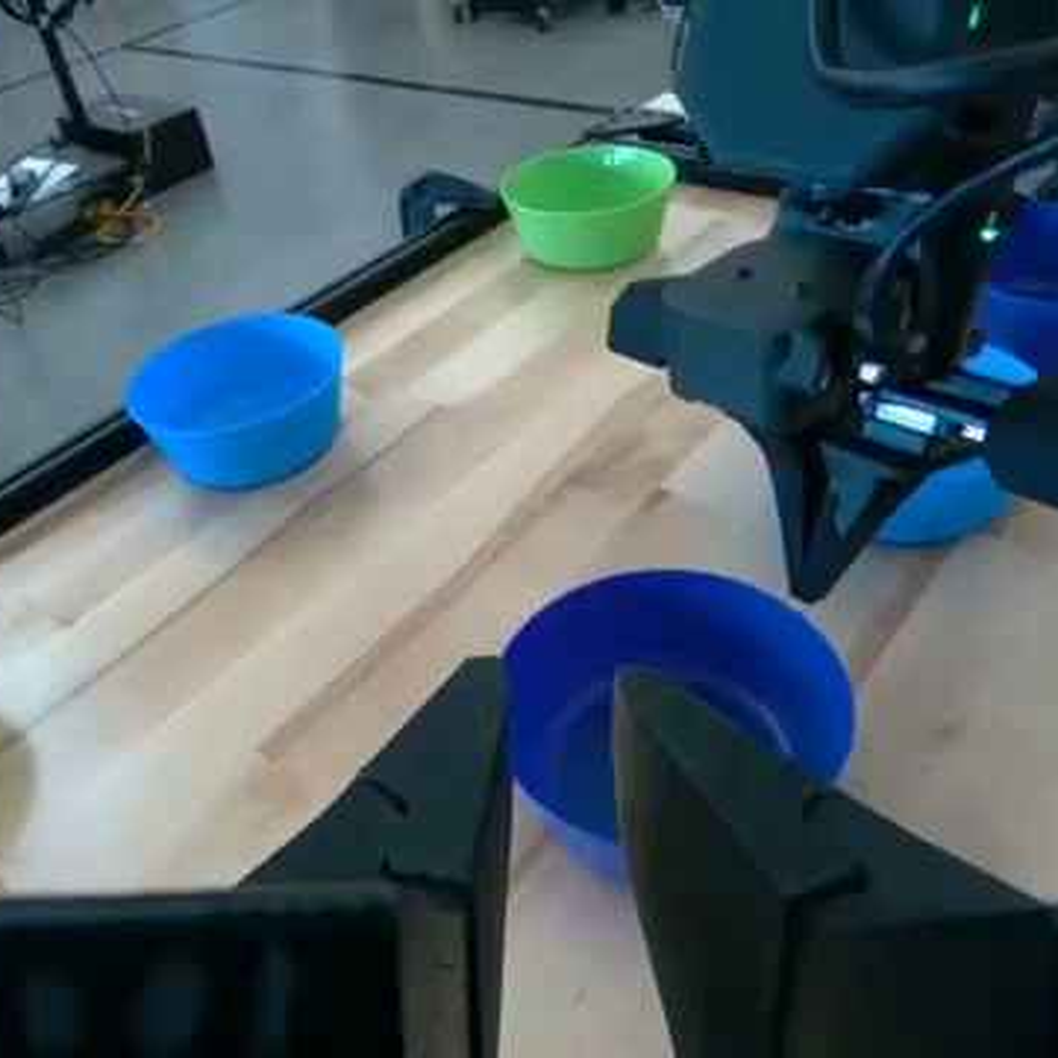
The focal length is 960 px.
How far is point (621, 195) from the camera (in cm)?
67.3
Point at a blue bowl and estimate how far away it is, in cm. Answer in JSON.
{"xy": [233, 395], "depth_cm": 57.2}
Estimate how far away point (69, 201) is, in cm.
299.7
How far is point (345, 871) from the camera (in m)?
0.06
